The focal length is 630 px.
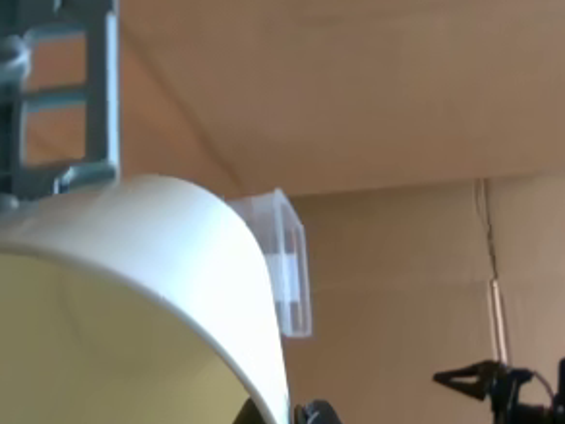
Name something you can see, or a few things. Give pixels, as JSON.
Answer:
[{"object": "cup", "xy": [18, 376]}]

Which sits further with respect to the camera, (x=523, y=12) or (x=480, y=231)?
(x=480, y=231)

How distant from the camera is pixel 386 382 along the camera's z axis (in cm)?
122.6

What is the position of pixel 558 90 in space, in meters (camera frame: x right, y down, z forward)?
(0.359, -0.159, 0.811)

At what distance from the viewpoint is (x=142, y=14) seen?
0.580 m

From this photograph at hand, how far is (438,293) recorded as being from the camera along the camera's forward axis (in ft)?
4.093

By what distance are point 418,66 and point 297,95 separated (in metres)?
0.155

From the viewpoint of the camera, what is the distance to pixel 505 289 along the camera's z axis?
1.231 meters

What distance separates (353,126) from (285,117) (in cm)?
10.9

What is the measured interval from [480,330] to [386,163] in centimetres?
39.2

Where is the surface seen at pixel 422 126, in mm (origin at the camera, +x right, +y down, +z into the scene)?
(207, -126, 924)

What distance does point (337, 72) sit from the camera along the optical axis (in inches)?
28.57

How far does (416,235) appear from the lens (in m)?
1.274

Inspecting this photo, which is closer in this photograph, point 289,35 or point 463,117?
point 289,35

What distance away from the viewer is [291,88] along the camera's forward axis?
764 millimetres

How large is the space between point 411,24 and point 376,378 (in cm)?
79.8

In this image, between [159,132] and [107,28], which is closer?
[107,28]

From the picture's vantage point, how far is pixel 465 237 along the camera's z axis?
1261mm
